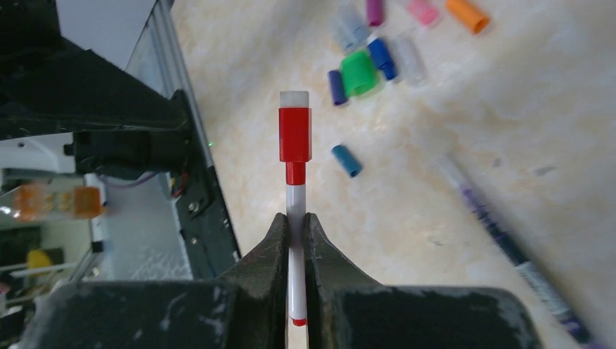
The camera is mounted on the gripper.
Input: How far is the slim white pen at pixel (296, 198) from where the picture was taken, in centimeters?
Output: 13.9 centimeters
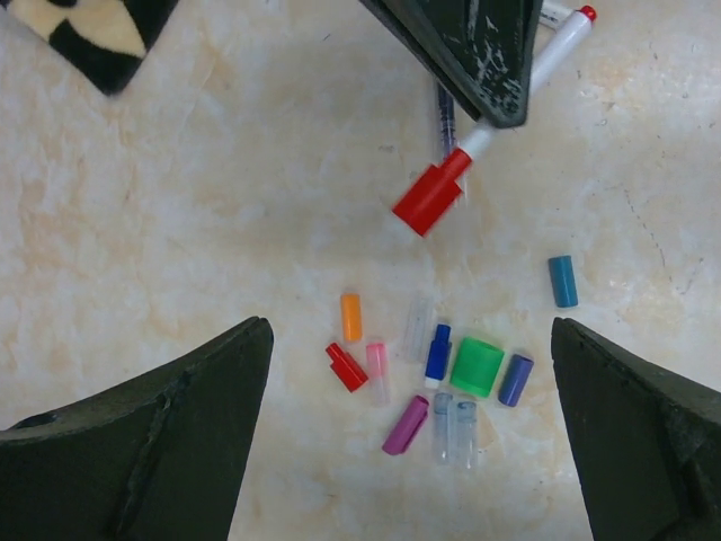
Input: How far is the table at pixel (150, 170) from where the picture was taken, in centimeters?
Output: 39.0 centimeters
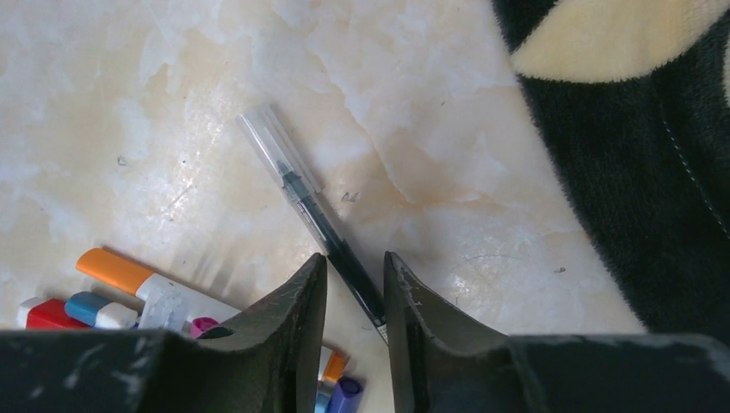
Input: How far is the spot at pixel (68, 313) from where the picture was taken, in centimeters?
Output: 16.3 centimeters
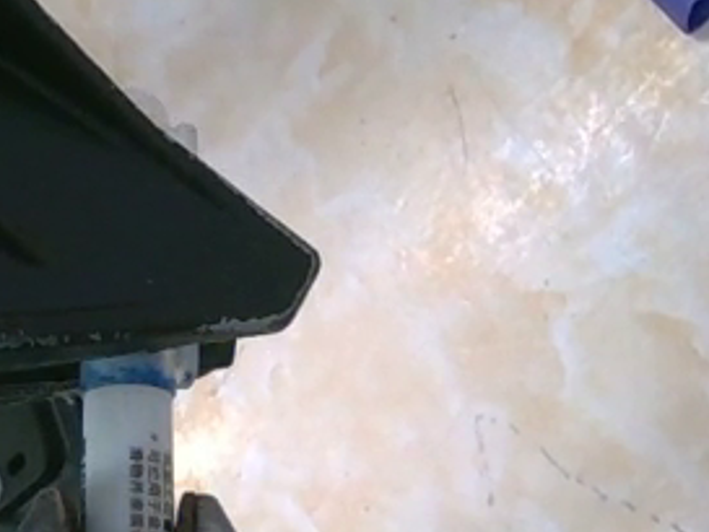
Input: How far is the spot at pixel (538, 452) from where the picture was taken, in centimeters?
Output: 28.5 centimeters
